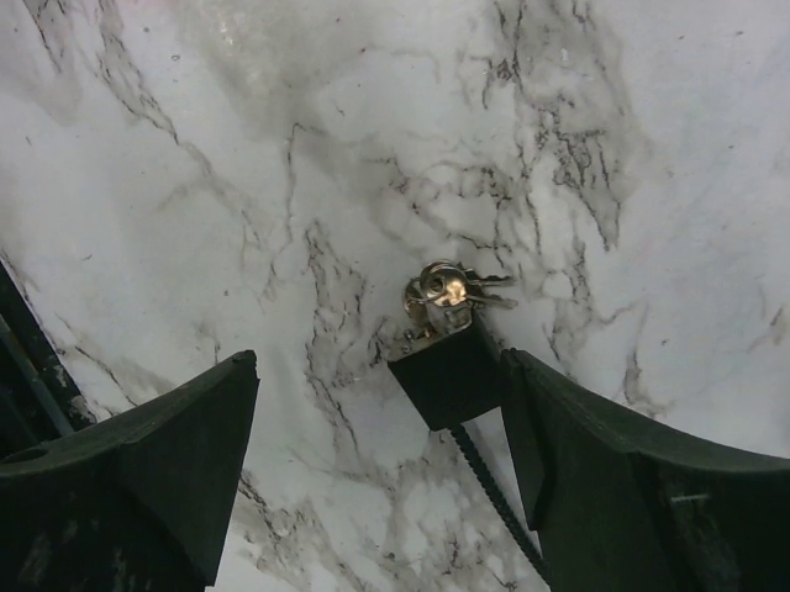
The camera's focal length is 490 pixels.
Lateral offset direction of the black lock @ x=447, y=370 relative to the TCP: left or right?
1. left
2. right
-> 2. right
